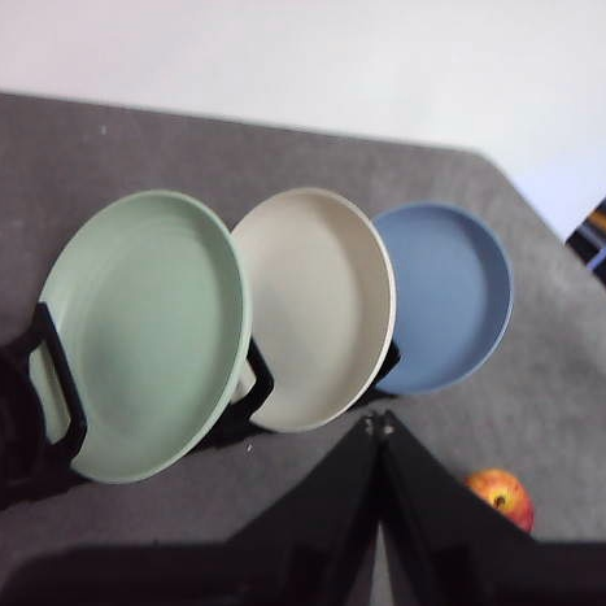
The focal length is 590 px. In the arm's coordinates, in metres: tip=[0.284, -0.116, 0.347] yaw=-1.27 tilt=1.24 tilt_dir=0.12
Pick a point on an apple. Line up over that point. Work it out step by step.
Apple: at (496, 487)
Where the gripper would land: below the picture
Offset right in the picture ≈ 0.253 m
Offset up in the picture ≈ 0.203 m
Picture right, in the arm's axes = (cos(yaw), sin(yaw)) = (cos(-1.27), sin(-1.27)) = (0.296, -0.955)
Picture up, in the arm's axes = (-sin(yaw), cos(yaw)) = (0.955, 0.296)
Move = offset right × picture right + offset up × picture up = 0.253 × (0.296, -0.955) + 0.203 × (0.955, 0.296) = (0.269, -0.182) m
New position = tip + move = (0.284, -0.116) + (0.269, -0.182) = (0.553, -0.298) m
Length of the move = √(0.269² + (-0.182)²) = 0.325 m
Lined up before the move (within 0.02 m)? 0.325 ≥ 0.02, so no
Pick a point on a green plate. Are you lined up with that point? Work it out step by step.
Green plate: at (144, 292)
Where the gripper would land: below the picture
Offset right in the picture ≈ -0.078 m
Offset up in the picture ≈ 0.252 m
Picture right, in the arm's axes = (cos(yaw), sin(yaw)) = (cos(-1.27), sin(-1.27)) = (0.296, -0.955)
Picture up, in the arm's axes = (-sin(yaw), cos(yaw)) = (0.955, 0.296)
Move = offset right × picture right + offset up × picture up = -0.078 × (0.296, -0.955) + 0.252 × (0.955, 0.296) = (0.218, 0.149) m
New position = tip + move = (0.284, -0.116) + (0.218, 0.149) = (0.502, 0.033) m
Length of the move = √(0.218² + 0.149²) = 0.264 m
Lined up (within 0.02 m)? 0.264 ≥ 0.02, so no
